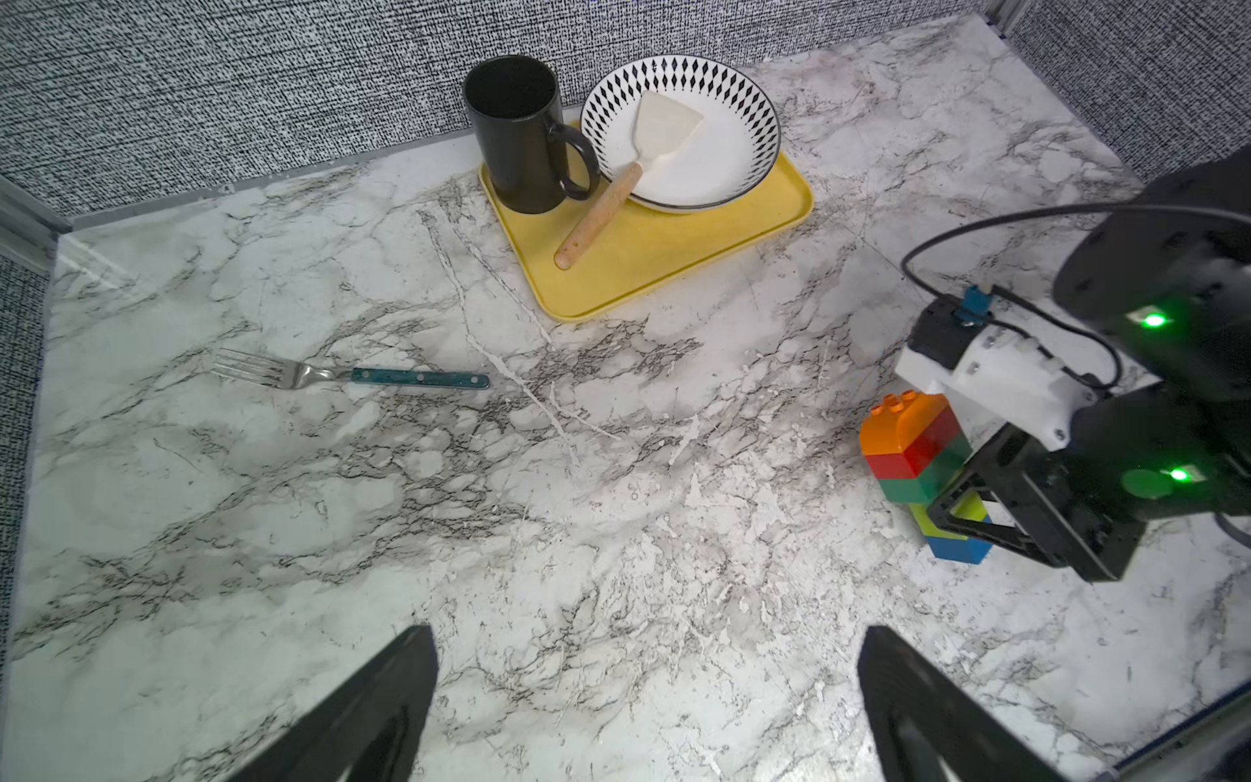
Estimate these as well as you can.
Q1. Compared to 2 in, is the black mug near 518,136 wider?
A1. Yes.

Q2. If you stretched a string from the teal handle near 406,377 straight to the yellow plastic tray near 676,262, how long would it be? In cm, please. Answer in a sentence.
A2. Going straight from the teal handle near 406,377 to the yellow plastic tray near 676,262 covers 26.1 cm.

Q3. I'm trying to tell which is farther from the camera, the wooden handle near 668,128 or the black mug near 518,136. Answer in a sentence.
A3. Of the two, the wooden handle near 668,128 and the black mug near 518,136, the farther is the wooden handle.

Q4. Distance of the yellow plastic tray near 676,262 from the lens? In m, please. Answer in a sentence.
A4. Relative to the camera, the yellow plastic tray near 676,262 sits at a depth of 0.424 m.

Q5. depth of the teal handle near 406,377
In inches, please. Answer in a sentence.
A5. Seen from the camera, the teal handle near 406,377 lies at a depth of 14.4 in.

